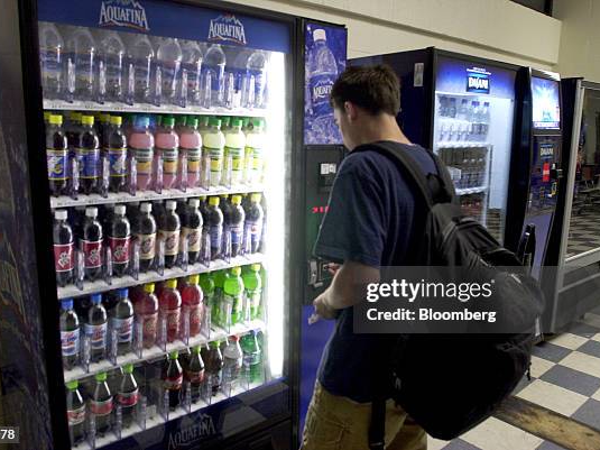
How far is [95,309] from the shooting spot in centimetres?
198

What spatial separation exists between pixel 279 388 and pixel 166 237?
34.9 inches

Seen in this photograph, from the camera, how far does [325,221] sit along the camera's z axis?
1.62 m

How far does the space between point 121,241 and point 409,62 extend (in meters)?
1.85

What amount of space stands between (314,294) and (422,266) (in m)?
0.91

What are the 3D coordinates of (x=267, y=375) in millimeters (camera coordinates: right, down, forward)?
(-161, 740, 2525)

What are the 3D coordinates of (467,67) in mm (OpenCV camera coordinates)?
(967, -909, 2987)

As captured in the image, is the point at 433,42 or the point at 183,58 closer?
the point at 183,58

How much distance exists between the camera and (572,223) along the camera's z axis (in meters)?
4.21

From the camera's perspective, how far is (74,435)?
79.1 inches

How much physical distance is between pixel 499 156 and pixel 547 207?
1.82 feet

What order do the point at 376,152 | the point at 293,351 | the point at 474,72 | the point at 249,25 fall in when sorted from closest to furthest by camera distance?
the point at 376,152
the point at 249,25
the point at 293,351
the point at 474,72

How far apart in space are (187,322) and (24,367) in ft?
2.13

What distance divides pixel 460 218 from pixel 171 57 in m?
1.34

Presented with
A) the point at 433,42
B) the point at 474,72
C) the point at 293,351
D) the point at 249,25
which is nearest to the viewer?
the point at 249,25

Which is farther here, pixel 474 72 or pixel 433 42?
pixel 433 42

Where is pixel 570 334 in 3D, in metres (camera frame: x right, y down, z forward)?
(2.30, 0.93, 4.40)

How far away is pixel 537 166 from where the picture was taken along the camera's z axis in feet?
11.6

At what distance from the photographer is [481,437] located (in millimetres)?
2890

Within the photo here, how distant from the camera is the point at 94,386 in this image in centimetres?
210

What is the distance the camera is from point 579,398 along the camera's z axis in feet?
10.9

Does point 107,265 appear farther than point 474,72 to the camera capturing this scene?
No

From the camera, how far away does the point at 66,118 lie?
195 cm
